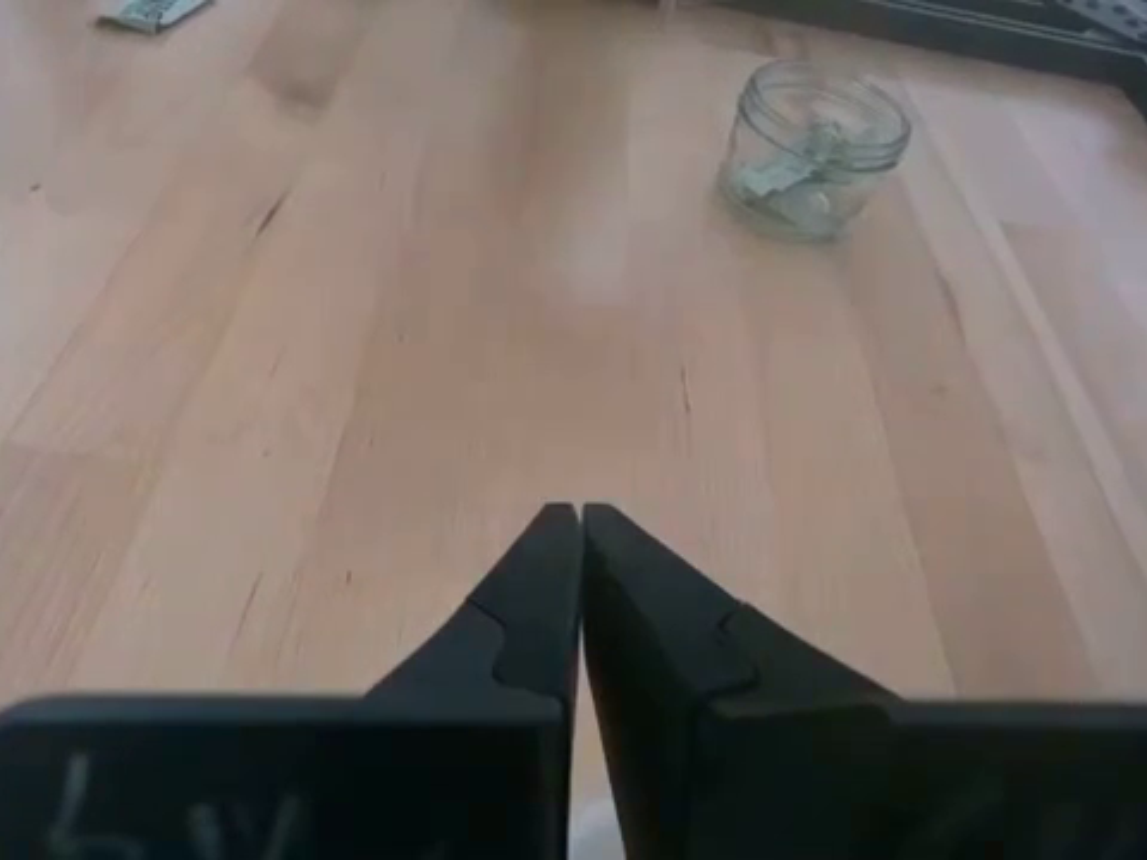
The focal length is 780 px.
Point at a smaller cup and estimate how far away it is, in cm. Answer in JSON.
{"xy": [823, 127], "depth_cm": 33.0}
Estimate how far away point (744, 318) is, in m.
0.307
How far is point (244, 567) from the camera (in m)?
0.211
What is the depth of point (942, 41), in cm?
50.4
